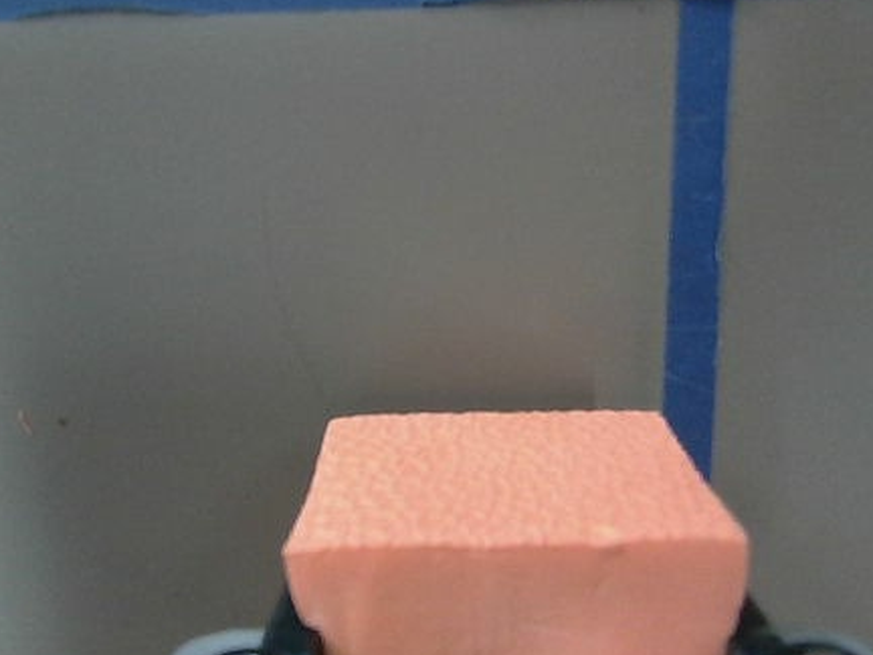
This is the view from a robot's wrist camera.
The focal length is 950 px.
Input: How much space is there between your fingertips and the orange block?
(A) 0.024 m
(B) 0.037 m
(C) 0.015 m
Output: (B)
